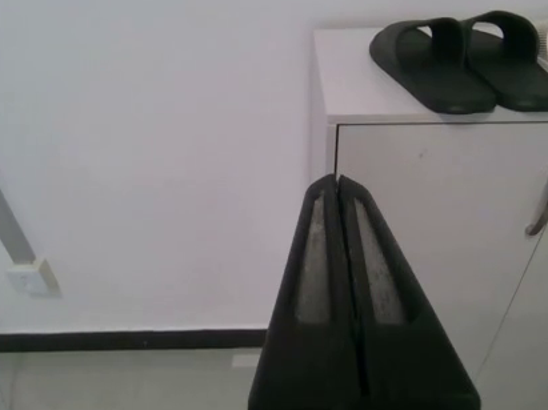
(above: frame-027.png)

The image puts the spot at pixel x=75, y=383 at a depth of 90cm.
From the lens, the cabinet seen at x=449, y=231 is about 43cm away.
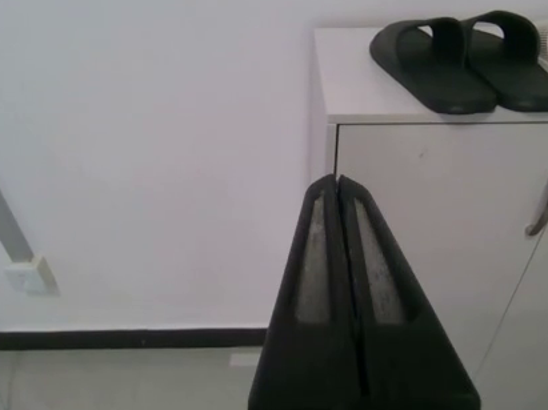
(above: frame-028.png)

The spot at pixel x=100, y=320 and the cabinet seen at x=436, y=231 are 73cm apart.
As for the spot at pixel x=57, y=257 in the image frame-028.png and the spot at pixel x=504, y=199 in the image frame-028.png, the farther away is the spot at pixel x=57, y=257 in the image frame-028.png.
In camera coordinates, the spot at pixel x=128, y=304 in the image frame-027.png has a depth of 87cm.
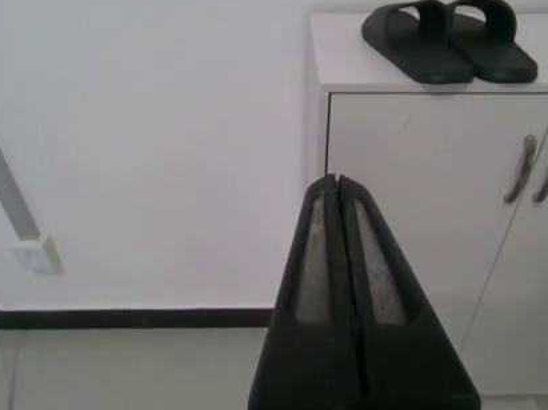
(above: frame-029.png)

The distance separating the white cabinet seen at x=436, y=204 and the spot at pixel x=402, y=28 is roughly 19cm.
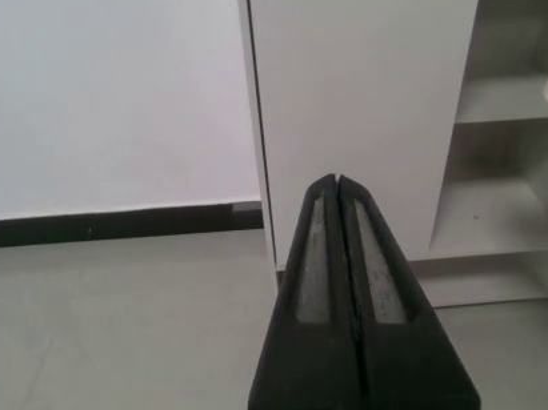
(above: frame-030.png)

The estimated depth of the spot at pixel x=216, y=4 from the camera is 62cm.
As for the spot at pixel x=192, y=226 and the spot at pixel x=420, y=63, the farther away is the spot at pixel x=192, y=226.
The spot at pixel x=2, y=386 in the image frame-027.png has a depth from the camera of 90cm.
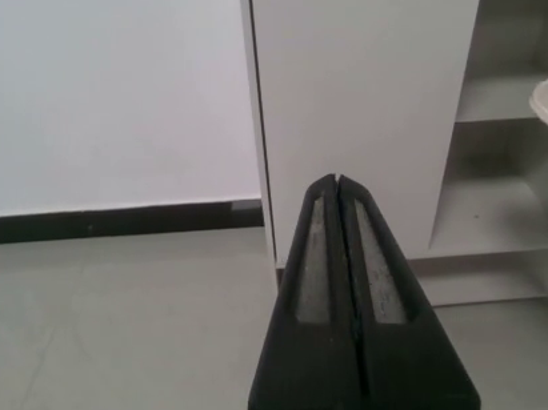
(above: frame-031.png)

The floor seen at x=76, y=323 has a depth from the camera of 72cm.
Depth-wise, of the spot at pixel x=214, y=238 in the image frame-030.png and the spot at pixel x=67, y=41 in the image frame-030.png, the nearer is the spot at pixel x=67, y=41 in the image frame-030.png.
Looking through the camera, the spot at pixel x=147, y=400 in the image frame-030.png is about 62cm away.
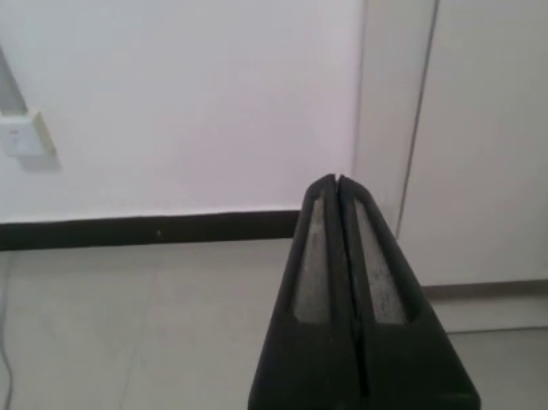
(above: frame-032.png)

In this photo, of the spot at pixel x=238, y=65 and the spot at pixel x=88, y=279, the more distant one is the spot at pixel x=88, y=279.
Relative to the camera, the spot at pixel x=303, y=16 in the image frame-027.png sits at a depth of 55cm.
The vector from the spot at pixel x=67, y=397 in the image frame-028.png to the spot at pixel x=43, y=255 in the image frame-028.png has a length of 31cm.
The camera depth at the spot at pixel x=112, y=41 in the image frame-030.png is 65cm.
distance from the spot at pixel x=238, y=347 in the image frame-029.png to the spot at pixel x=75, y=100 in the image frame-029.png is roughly 58cm
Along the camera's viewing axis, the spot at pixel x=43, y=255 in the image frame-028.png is 79cm out.
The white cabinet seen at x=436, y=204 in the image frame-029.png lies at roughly 47cm from the camera.
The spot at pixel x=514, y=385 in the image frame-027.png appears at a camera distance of 62cm.
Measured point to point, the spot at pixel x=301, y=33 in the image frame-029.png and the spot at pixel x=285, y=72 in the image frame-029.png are 6cm apart.
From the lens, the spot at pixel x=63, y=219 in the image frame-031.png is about 82cm away.
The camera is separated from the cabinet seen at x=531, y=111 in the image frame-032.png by 41cm.
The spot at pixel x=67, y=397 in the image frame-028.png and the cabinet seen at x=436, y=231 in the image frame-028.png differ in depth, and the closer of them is the cabinet seen at x=436, y=231 in the image frame-028.png.
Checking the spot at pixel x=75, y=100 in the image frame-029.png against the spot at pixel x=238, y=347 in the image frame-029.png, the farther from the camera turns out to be the spot at pixel x=238, y=347 in the image frame-029.png.
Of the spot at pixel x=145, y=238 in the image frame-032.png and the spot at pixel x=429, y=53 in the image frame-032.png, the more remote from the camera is the spot at pixel x=145, y=238 in the image frame-032.png.
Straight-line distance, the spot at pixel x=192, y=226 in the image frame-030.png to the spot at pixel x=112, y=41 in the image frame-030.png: 35cm.
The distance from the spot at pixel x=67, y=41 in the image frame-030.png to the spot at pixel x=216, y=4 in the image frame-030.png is 23cm.
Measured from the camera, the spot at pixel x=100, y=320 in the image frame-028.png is 90cm away.
